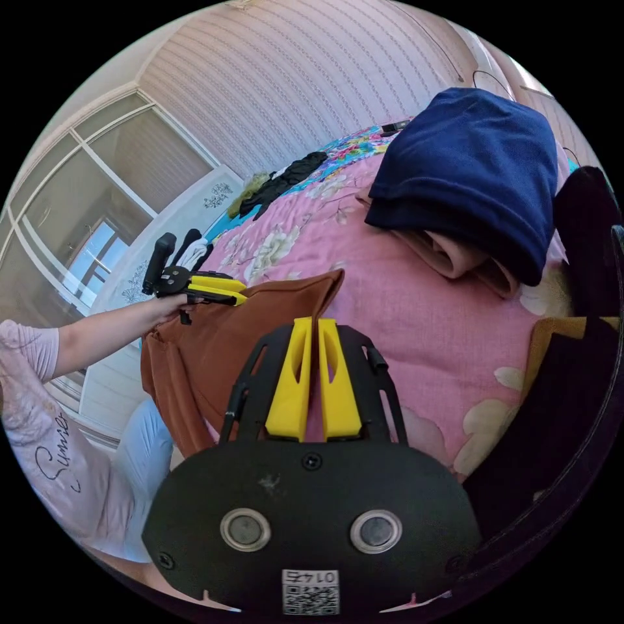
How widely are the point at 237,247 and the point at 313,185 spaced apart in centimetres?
34.1

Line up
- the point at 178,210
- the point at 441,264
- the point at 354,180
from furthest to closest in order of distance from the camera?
the point at 178,210 > the point at 354,180 > the point at 441,264

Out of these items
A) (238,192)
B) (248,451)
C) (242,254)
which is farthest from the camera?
(238,192)

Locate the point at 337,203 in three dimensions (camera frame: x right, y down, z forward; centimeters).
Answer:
(4.3, -22.4, 31.2)

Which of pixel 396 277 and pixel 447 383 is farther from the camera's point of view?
pixel 396 277

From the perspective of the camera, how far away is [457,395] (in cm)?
9.3

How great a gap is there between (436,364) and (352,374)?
0.256 feet

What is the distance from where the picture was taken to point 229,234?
2.500ft

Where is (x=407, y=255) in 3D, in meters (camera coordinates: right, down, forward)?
(0.099, -0.068, 0.172)

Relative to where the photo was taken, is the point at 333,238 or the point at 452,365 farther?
the point at 333,238

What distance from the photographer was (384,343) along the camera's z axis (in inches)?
5.57

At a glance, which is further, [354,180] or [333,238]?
[354,180]

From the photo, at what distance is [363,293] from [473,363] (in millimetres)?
116

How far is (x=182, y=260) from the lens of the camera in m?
0.765

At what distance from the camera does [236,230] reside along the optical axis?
2.401ft

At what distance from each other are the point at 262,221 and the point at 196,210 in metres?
1.283

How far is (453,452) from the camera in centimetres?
7.7

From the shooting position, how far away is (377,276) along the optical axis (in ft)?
0.580

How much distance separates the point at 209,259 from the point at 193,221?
92.2cm

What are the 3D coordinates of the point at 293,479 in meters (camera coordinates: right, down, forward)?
(-0.006, 0.045, 0.039)

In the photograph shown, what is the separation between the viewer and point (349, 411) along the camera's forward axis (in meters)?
0.064

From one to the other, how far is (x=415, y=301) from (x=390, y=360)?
5.5 cm

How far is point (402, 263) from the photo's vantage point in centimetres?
16.9
